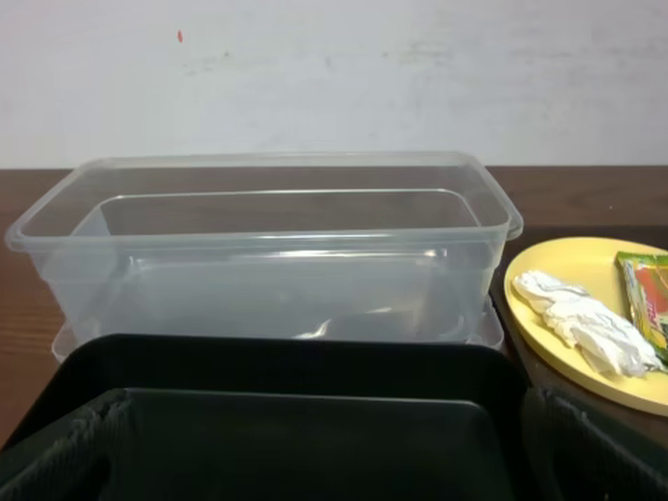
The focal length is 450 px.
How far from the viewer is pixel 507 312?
34.1cm

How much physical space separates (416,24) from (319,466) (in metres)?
0.466

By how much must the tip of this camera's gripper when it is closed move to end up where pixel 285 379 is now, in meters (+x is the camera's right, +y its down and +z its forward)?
(-0.028, 0.046, 0.187)

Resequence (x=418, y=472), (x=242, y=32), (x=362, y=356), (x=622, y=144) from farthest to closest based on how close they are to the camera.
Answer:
(x=622, y=144), (x=242, y=32), (x=362, y=356), (x=418, y=472)

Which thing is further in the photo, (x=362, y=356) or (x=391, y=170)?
(x=391, y=170)

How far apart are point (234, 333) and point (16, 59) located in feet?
1.587

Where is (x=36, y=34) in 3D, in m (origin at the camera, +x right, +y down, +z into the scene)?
(-0.348, -0.253, 0.519)

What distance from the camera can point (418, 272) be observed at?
11.11 inches

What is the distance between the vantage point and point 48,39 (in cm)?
52.3

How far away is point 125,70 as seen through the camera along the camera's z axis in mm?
538

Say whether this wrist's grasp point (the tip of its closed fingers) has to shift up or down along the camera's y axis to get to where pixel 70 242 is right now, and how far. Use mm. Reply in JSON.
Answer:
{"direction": "up", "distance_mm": 38}

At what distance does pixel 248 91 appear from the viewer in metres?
0.548

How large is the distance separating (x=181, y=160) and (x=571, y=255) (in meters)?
0.342

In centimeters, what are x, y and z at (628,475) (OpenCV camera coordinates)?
(4.0, 3.1, 6.1)

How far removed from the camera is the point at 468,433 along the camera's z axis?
26.2cm

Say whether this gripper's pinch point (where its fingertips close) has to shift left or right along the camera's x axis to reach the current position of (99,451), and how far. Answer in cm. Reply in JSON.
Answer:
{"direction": "left", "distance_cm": 4.2}

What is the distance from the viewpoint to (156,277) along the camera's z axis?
0.917 feet

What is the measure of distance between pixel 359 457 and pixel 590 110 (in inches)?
20.11

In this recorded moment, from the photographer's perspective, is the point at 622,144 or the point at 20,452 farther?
the point at 622,144

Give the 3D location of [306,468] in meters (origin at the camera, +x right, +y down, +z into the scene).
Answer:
(-0.015, 0.119, 0.245)

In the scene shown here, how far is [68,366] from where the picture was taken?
0.845 ft

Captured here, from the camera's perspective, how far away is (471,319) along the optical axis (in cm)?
32.2

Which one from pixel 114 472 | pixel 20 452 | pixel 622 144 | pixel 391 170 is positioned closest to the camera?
pixel 20 452

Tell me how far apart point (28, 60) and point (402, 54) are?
1.471 feet

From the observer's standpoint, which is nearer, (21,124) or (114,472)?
(114,472)

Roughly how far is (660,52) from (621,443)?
2.009 ft

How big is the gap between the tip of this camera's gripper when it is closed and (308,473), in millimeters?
171
